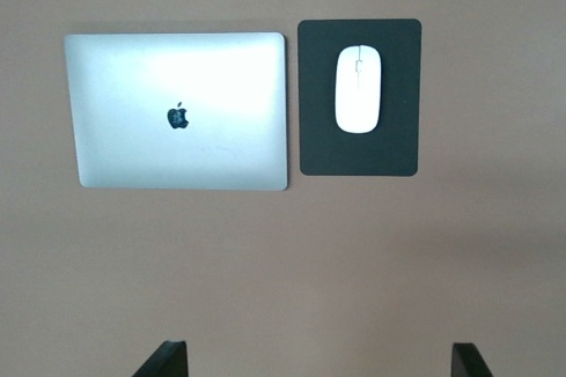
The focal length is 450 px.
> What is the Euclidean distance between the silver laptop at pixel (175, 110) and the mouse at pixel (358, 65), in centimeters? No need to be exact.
Approximately 26 centimeters.
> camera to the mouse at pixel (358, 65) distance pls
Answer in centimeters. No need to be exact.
Approximately 59 centimeters.
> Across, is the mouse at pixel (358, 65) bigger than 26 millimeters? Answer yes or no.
Yes.
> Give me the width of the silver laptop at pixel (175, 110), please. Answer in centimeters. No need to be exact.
Approximately 21 centimeters.
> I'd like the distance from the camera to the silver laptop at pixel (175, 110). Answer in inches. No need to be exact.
Approximately 24 inches.
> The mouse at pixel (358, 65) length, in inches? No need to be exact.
Approximately 4 inches.
